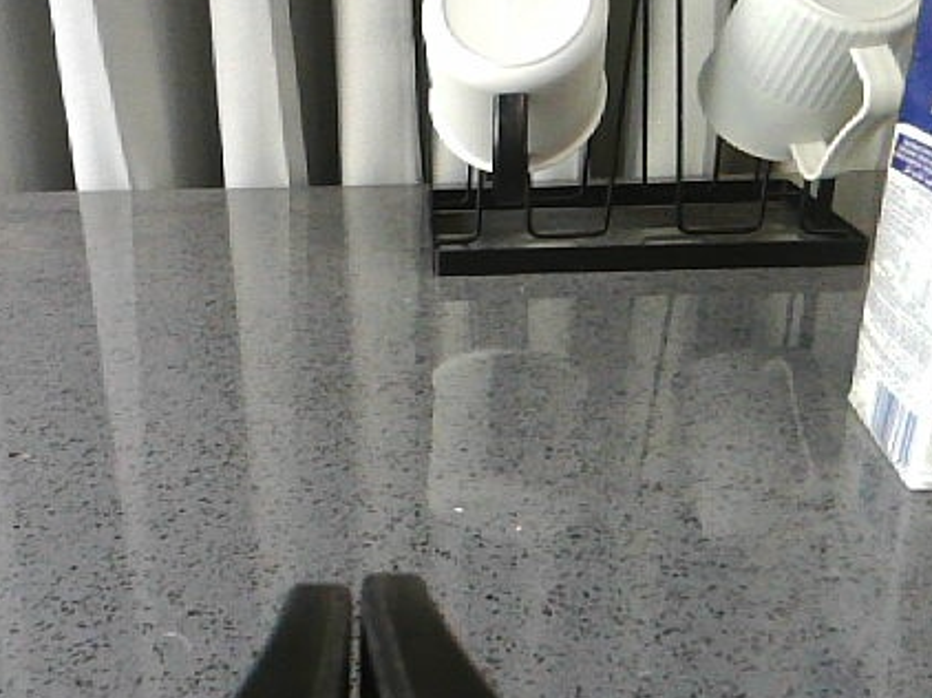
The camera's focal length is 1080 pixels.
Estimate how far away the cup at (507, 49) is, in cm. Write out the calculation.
Actual size ≈ 8.1 cm
Edge pixels: (427, 49), (604, 49)
Size in the image = 604 − 427 = 177 px
Depth = focal length × actual size ÷ size in the image = 1080 × 8.1 ÷ 177 = 49.4 cm
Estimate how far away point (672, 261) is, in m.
0.565
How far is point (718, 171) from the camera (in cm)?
68.3
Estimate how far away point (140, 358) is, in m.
0.484
